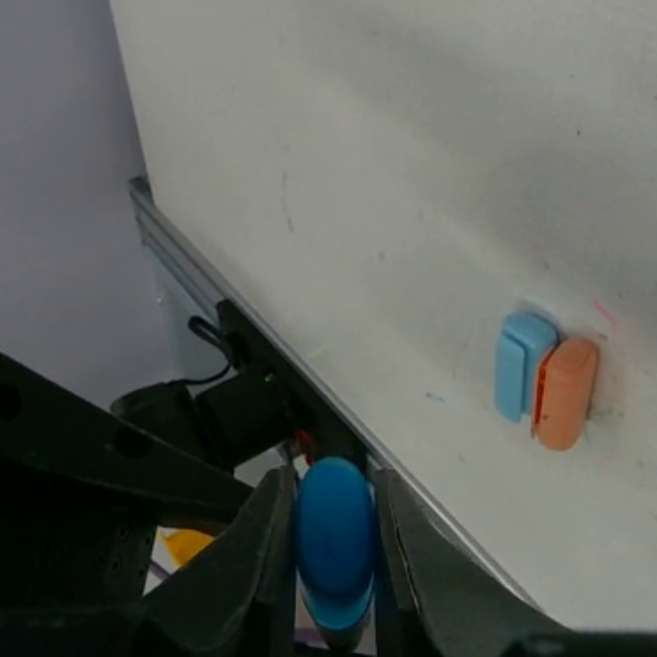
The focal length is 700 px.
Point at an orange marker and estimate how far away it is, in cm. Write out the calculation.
Position in the image: (567, 372)
Opposite edges: (552, 449), (574, 337)
Size in pixels = √((574 − 552)² + (449 − 337)²) = 114 px
Real size ≈ 4.4 cm
Distance from the camera = focal length × real size ÷ size in pixels = 700 × 4.4 ÷ 114 = 27.0 cm
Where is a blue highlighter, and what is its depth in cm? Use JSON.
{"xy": [528, 337], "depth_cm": 26.8}
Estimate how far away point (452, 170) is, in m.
0.285
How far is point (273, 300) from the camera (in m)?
0.516
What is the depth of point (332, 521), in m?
0.125
